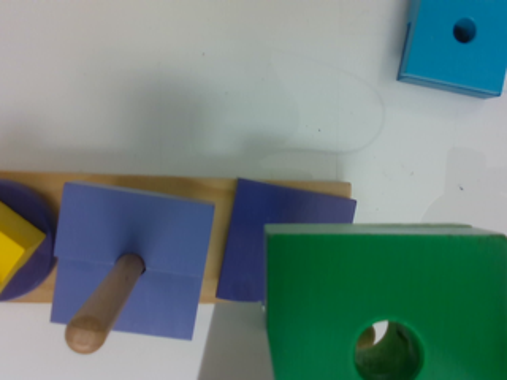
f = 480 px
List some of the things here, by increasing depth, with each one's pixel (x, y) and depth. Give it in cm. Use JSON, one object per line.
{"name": "purple block", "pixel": [99, 225], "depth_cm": 25.0}
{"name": "blue block", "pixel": [162, 304], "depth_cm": 26.6}
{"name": "yellow block", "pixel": [19, 238], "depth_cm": 27.6}
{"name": "purple block", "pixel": [24, 201], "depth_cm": 29.8}
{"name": "purple block", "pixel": [257, 205], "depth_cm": 30.6}
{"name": "blue block", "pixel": [458, 46], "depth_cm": 32.4}
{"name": "wooden peg board", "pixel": [221, 192], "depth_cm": 32.5}

